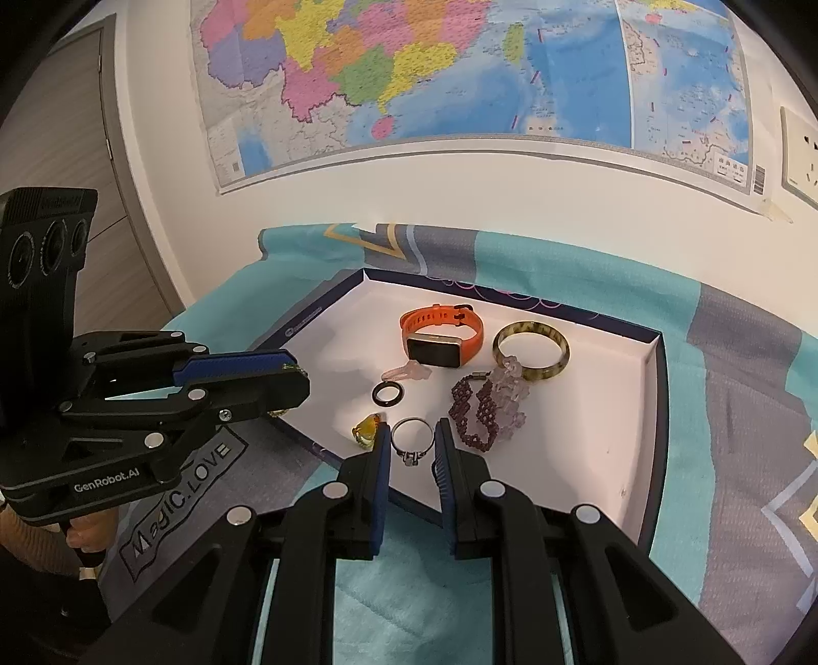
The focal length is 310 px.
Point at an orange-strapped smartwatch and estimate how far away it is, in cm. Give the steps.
Location: (430, 349)
Endpoints: (402, 335), (483, 335)
Apparent span = 483 - 402 = 81 px
Real span ≈ 6.1 cm
Distance from the camera = focal length × real span / apparent span = 310 × 6.1 / 81 = 23.3 cm
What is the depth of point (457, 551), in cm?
6.6
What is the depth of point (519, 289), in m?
0.33
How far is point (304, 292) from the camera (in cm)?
37.7
